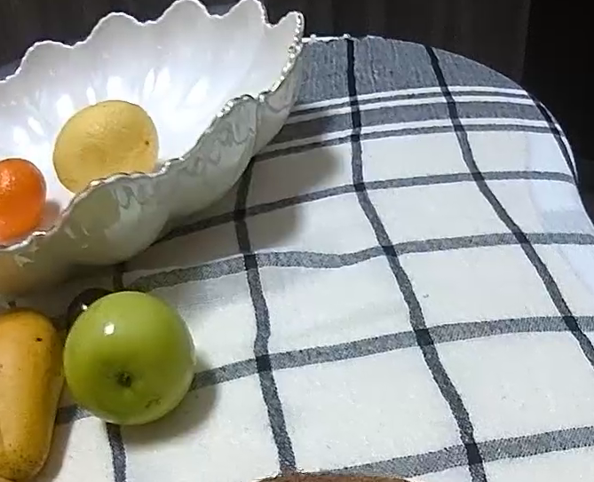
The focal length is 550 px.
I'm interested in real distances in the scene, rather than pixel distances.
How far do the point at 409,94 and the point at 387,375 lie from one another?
0.236 m

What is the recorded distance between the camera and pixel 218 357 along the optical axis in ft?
0.694

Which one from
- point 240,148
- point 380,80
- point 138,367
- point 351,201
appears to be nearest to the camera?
point 138,367

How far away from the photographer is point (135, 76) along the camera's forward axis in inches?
15.60

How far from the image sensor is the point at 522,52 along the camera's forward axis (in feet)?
2.757

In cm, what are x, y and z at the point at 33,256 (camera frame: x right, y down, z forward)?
(-10.6, 0.0, 20.4)

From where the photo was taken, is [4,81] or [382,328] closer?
[382,328]

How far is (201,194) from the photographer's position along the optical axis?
0.242m

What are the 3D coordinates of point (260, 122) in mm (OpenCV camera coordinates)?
(-17, -55, 249)

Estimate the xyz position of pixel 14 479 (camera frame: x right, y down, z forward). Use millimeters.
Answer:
(-107, 79, 168)

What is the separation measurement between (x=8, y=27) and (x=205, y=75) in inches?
24.85

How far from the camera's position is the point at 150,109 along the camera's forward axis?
388 millimetres

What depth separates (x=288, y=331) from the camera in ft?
0.710

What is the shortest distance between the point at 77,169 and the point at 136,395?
0.143 meters

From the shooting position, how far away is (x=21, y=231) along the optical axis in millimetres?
284

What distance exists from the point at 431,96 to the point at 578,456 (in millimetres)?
269

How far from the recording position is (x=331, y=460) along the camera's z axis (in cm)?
17.0

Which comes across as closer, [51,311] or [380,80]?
[51,311]

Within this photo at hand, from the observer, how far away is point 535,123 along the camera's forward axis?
0.328 m

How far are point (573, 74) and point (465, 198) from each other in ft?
1.858

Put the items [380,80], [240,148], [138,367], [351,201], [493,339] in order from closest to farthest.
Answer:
[138,367] < [493,339] < [240,148] < [351,201] < [380,80]

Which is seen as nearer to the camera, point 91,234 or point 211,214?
point 91,234

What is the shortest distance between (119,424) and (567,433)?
0.544 ft
